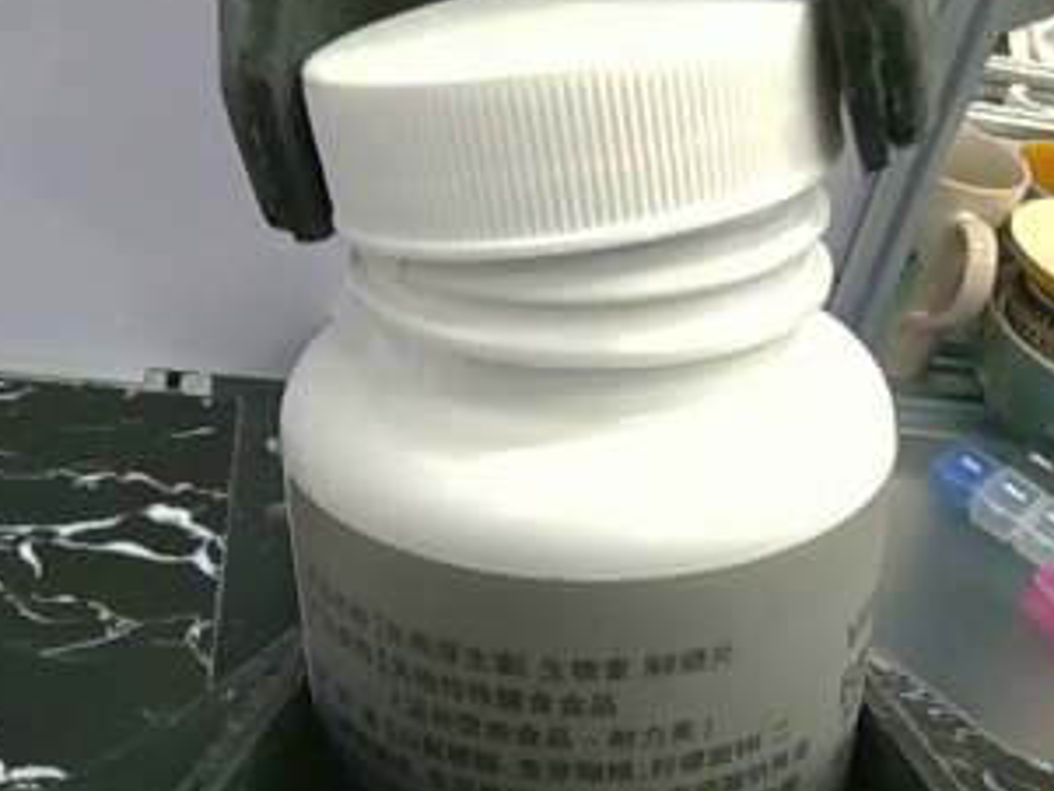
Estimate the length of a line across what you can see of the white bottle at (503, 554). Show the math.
Physical span ≈ 4.6 cm
Opposite edges: (298, 579), (879, 510)
Span in pixels = √((879 − 298)² + (579 − 510)²) = 585 px
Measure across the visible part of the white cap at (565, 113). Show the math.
Physical span ≈ 3.6 cm
Opposite edges: (325, 154), (829, 70)
Span in pixels = √((829 − 325)² + (154 − 70)²) = 511 px
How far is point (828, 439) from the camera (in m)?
0.10
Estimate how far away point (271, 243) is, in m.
0.73
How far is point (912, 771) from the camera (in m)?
0.10
